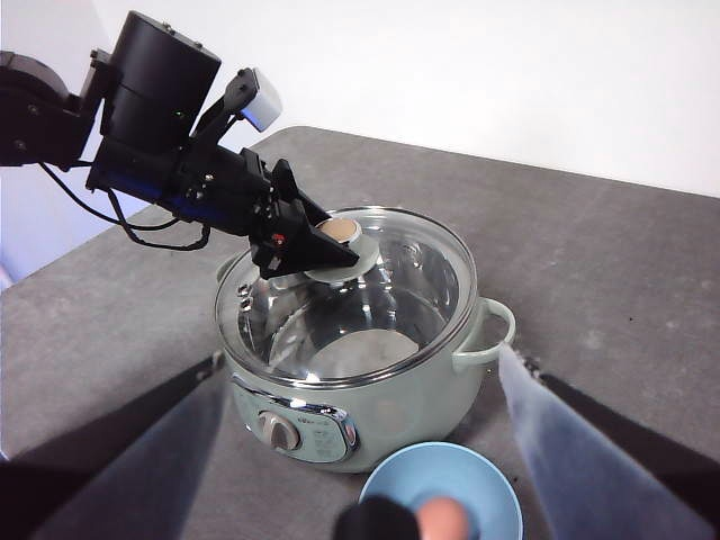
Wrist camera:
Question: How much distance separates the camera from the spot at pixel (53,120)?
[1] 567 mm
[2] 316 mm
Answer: [2] 316 mm

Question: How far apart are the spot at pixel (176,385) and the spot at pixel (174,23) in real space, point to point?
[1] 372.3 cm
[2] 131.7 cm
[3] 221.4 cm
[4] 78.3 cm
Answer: [2] 131.7 cm

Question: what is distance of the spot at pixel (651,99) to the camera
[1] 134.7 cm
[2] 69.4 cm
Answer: [2] 69.4 cm

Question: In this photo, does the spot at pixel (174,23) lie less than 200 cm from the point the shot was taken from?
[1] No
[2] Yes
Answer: [2] Yes

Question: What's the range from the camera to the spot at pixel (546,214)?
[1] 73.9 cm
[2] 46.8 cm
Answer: [1] 73.9 cm

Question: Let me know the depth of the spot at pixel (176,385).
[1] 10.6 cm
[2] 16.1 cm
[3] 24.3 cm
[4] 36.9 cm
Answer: [1] 10.6 cm

